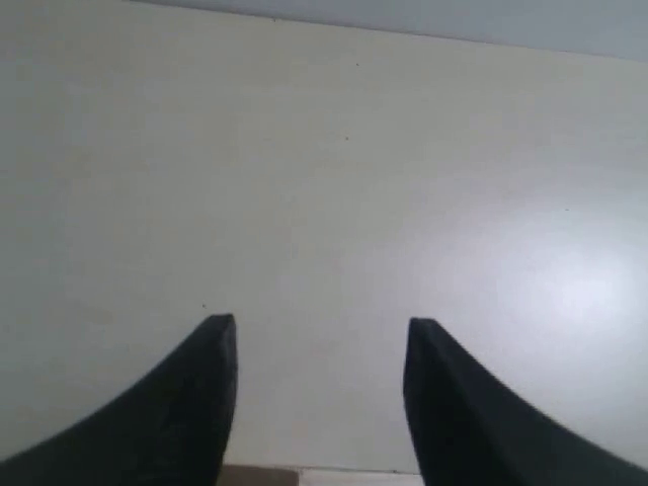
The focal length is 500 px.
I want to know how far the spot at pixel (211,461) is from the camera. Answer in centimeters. I'd say 9.7 cm.
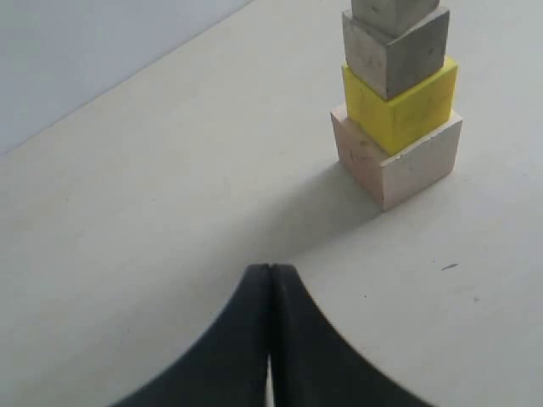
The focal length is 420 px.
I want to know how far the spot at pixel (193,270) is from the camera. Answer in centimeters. I'd say 42.7 cm.
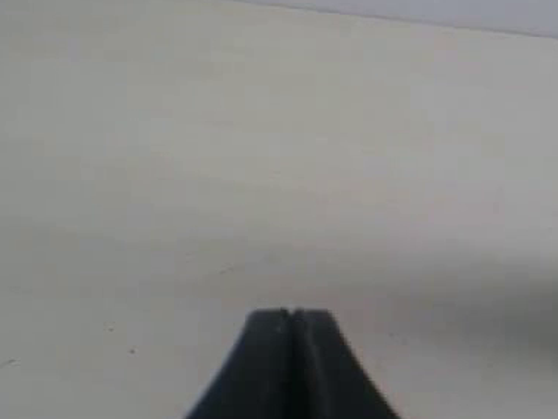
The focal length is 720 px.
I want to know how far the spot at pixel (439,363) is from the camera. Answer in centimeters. I'd say 35.0 cm.
